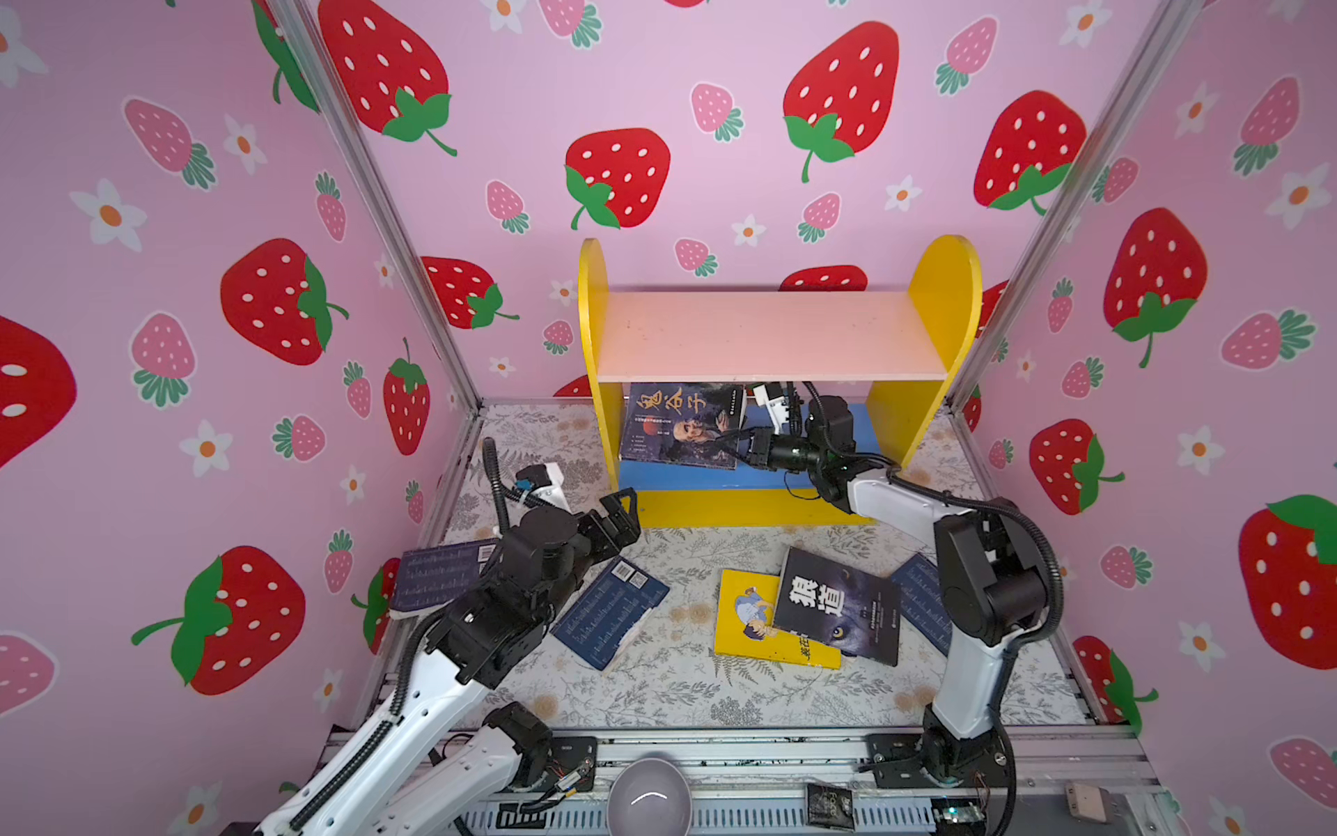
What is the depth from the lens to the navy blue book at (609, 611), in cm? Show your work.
Real size ≈ 17.6 cm
Edges: (575, 650), (643, 572)
Apparent size = √((643 - 575)² + (650 - 572)²) = 103 px
Focal length ≈ 510 px
Depth = focal length · real size / apparent size = 510 · 17.6 / 103 = 87.1 cm
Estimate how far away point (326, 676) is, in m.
0.78
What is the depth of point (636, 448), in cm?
90.1
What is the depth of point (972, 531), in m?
0.53
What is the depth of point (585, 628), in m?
0.88
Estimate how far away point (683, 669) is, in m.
0.85
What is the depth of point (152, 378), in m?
0.53
